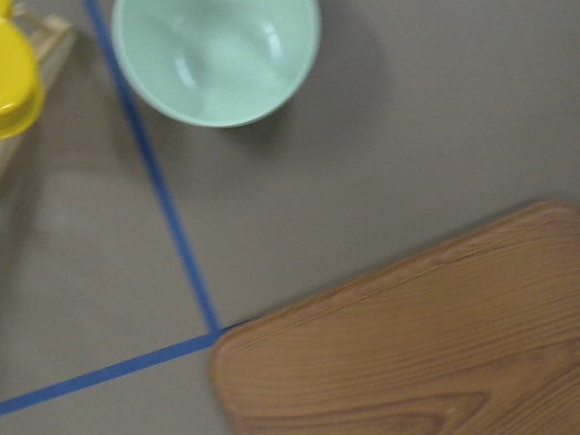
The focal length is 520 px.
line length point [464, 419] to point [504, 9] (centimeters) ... 29.6
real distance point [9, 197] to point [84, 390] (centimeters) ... 16.3
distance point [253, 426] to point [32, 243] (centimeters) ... 22.2
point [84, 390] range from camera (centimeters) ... 39.1
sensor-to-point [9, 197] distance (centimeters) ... 40.5
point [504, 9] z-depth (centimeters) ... 38.9
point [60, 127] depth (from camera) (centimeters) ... 40.6
